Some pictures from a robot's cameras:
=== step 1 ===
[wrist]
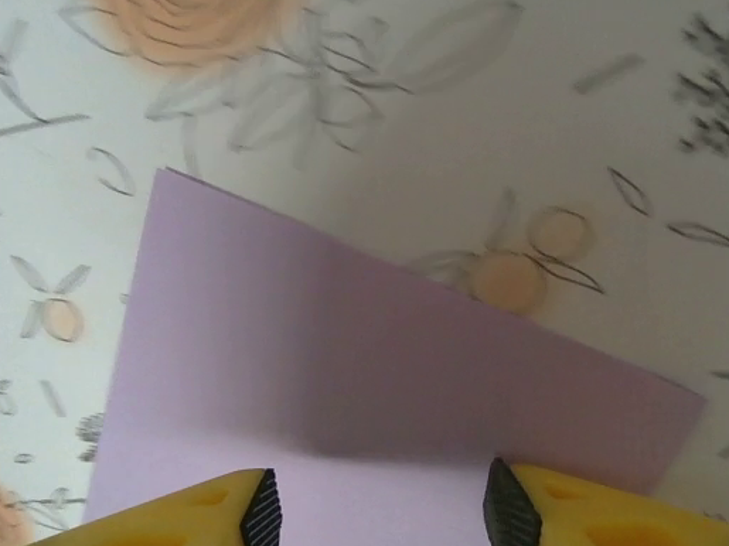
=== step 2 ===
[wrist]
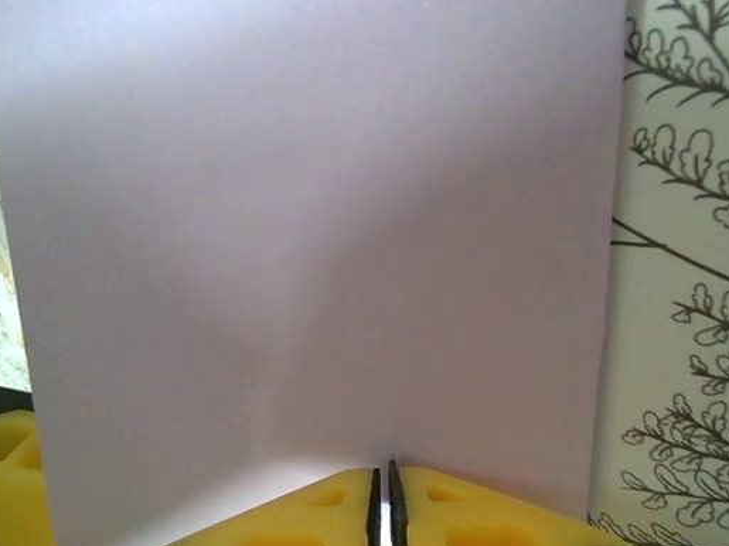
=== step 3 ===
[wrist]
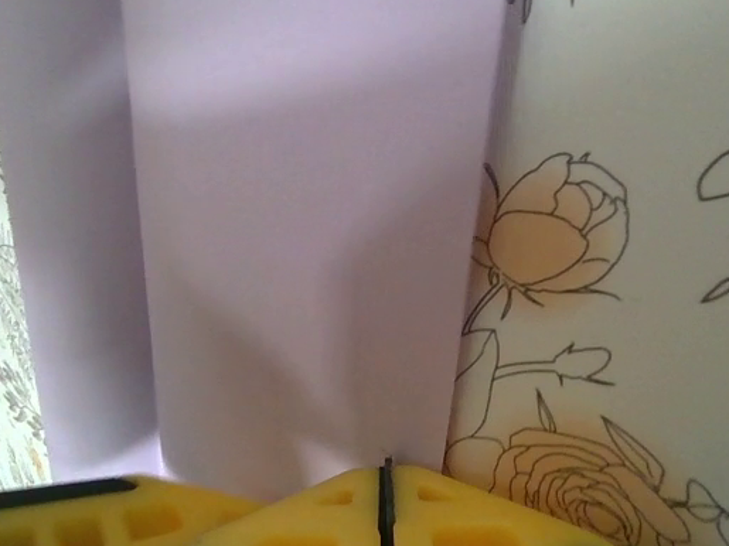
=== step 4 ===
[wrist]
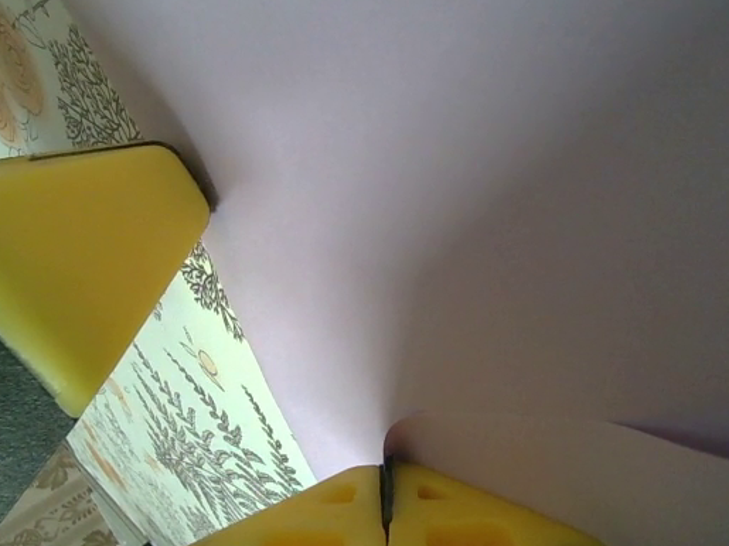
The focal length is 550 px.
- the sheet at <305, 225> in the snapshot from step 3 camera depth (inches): 4
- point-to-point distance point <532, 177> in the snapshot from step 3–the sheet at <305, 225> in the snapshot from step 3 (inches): 2
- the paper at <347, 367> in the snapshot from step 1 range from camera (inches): 4
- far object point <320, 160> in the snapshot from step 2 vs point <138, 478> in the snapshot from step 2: point <138, 478> in the snapshot from step 2
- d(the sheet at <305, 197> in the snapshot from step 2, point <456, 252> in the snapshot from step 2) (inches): 1
